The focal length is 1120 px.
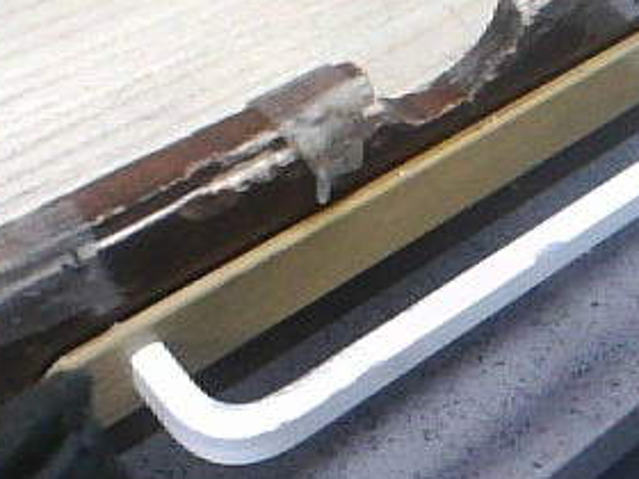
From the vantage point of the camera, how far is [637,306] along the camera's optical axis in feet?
1.350

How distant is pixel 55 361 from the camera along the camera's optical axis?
0.698ft

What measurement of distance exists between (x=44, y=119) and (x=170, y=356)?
11.2 centimetres

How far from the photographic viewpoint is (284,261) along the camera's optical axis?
23.1cm

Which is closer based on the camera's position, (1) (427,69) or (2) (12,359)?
(2) (12,359)

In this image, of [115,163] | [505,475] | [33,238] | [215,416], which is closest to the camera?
[33,238]

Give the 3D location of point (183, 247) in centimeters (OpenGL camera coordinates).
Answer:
(-2.5, -0.1, -21.4)

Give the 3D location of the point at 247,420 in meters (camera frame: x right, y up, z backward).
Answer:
(-0.013, -0.034, -0.216)

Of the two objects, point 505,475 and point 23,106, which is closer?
point 23,106

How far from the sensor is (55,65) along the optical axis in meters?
0.324

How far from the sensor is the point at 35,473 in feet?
0.313

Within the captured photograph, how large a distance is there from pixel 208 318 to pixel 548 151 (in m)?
0.098

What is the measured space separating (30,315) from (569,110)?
0.445 feet

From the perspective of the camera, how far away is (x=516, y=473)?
1.223ft

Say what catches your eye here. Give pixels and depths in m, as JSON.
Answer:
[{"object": "white bar handle", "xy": [453, 306], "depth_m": 0.233}]

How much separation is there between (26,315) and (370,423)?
0.668 feet

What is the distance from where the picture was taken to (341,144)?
22.1cm

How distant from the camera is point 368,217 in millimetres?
239
